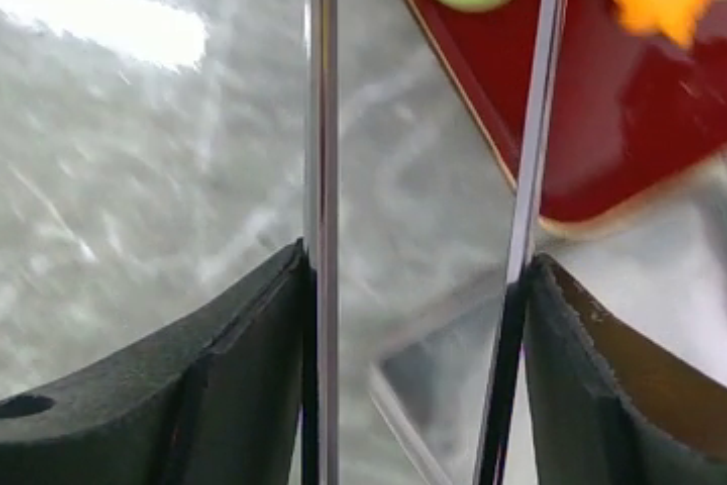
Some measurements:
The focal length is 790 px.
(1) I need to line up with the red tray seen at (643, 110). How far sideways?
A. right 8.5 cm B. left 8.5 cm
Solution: A
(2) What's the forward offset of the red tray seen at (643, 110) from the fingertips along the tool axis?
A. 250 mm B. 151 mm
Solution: B
